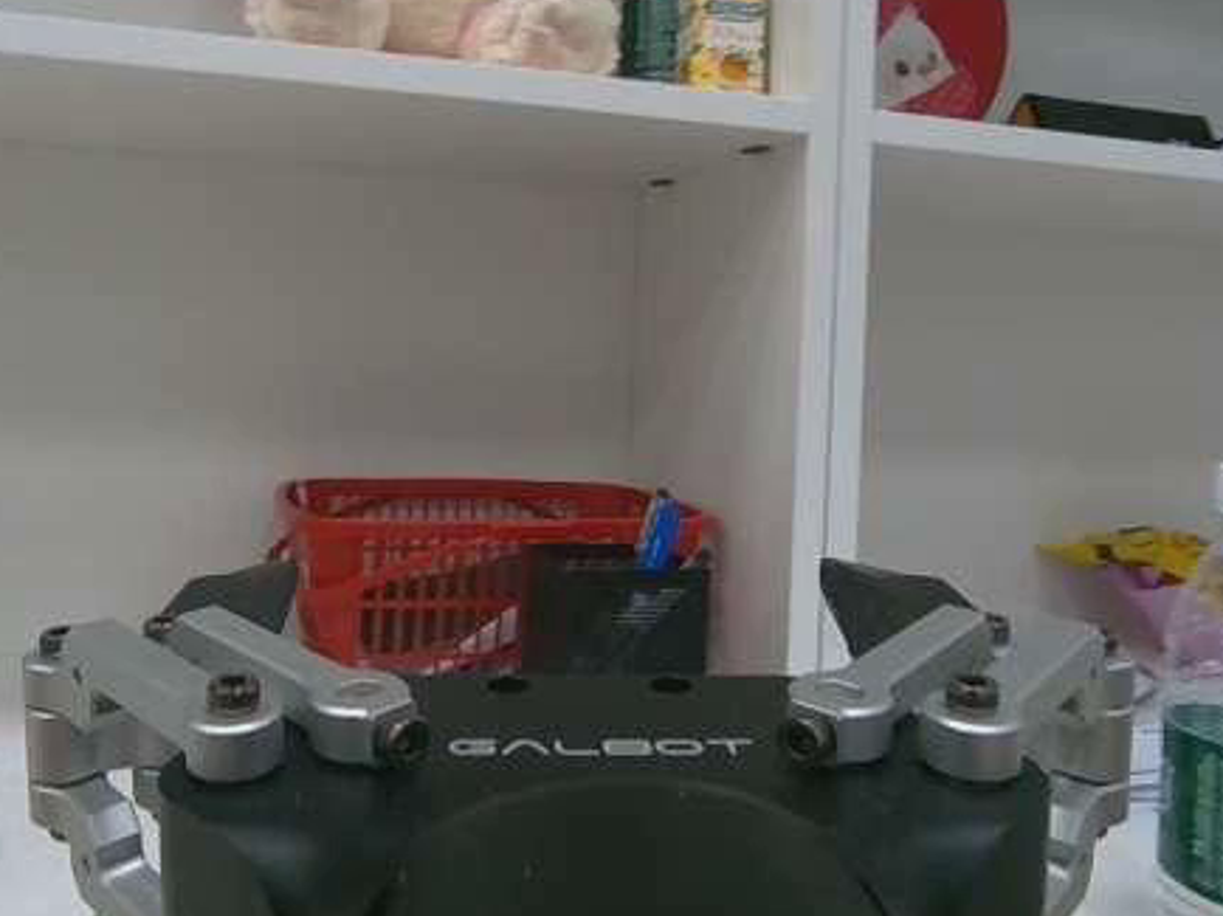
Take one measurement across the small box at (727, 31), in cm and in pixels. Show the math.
Physical size ~ 4.9 cm
Opposite edges: (680, 31), (767, 31)
Apparent size = 767 - 680 = 87 px
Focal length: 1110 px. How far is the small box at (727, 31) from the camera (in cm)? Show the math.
Depth = focal length * physical size / apparent size = 1110 * 4.9 / 87 = 62.5 cm
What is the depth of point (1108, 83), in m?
0.92
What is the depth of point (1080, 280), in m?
0.91
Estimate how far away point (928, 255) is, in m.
0.87
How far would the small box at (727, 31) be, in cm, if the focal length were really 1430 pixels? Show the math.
Depth = focal length * physical size / apparent size = 1430 * 4.9 / 87 = 80.5 cm
